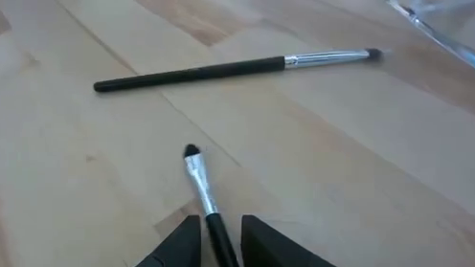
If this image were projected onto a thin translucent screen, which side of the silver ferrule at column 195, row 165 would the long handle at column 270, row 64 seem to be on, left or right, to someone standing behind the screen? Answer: left
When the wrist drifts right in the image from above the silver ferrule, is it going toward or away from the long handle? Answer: toward
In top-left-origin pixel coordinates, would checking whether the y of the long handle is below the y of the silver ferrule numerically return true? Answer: yes
